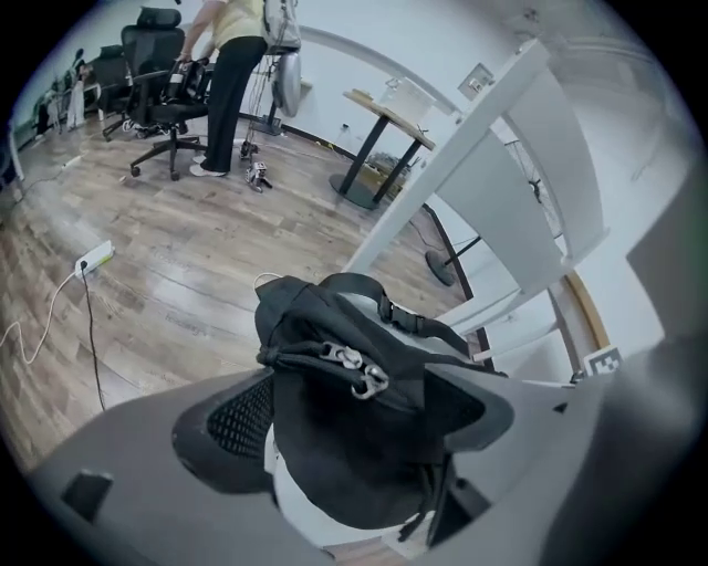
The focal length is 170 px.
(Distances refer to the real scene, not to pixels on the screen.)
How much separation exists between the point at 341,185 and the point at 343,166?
668 mm

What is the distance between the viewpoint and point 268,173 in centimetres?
111.7

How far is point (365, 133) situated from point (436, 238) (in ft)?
6.016

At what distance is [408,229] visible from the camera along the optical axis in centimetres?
172.8

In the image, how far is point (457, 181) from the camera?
15.4 centimetres

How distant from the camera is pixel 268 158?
123.9 cm

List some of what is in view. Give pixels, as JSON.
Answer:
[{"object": "bag", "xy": [332, 366]}, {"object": "person", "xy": [239, 66]}]

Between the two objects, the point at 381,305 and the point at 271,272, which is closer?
the point at 381,305

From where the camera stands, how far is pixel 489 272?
1433 mm

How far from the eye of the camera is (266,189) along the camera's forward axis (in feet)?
3.262

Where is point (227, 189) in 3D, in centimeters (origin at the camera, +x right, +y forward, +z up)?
(-79.8, 83.2, 60.9)

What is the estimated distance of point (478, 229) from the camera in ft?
0.627

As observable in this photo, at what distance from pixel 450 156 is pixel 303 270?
763 millimetres

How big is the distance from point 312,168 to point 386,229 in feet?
5.742

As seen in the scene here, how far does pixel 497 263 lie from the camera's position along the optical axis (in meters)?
1.366

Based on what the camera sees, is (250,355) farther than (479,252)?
No

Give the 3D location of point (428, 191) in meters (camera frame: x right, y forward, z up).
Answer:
(0.087, 0.168, 0.107)

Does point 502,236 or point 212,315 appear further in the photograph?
point 212,315
